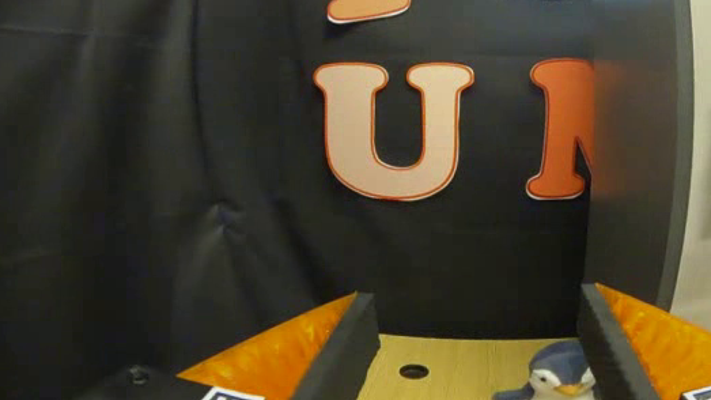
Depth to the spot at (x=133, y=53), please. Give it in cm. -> 75.0 cm
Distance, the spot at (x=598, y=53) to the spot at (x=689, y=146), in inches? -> 14.7 in
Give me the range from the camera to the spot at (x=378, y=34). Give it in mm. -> 857 mm
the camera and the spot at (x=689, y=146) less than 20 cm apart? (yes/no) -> No
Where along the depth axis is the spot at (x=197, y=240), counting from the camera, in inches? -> 36.6 in
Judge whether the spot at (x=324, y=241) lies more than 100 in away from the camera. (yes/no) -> No
